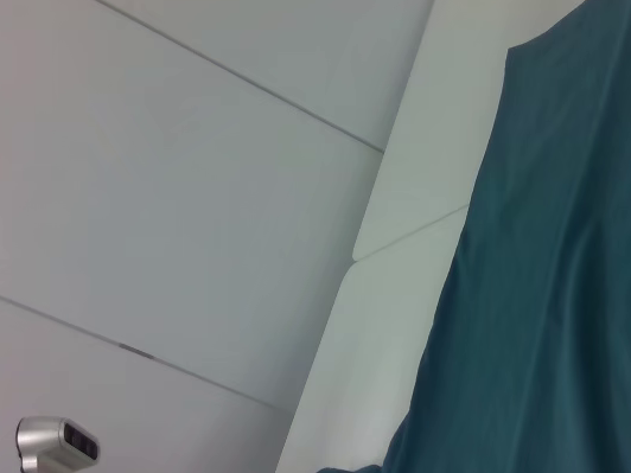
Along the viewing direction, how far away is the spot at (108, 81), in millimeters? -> around 936mm
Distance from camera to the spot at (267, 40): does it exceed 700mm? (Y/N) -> Y
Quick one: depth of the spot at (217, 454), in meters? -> around 0.92m
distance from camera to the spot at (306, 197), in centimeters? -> around 100cm
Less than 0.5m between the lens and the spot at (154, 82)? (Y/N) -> N
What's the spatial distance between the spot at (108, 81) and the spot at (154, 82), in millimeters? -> around 58mm
